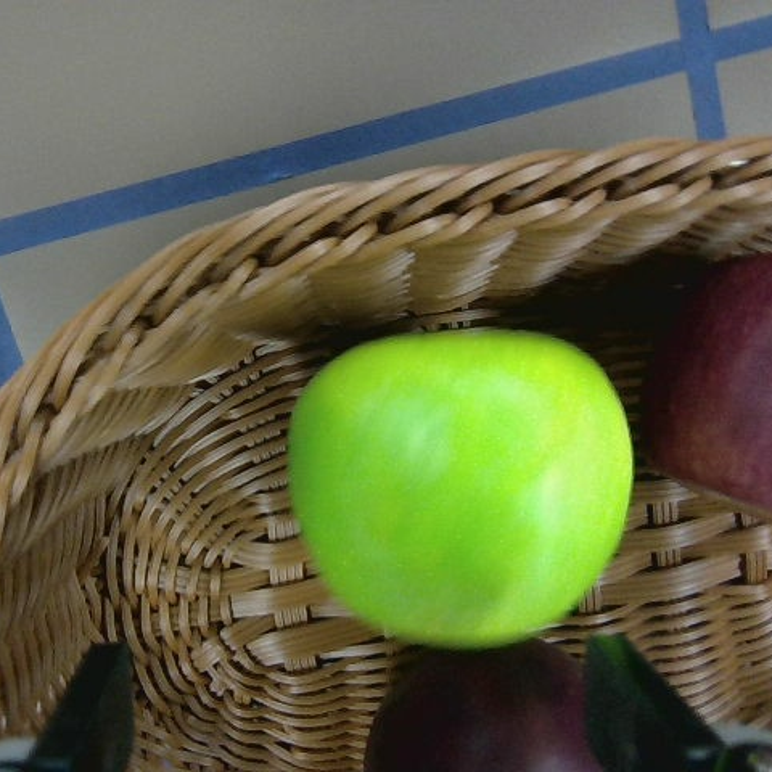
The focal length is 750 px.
The up/down offset of the apple located at (460, 465) from the tool axis, in the gripper frame, is 4 centimeters up.
For alignment with the apple located at (460, 465), the direction of travel is right.
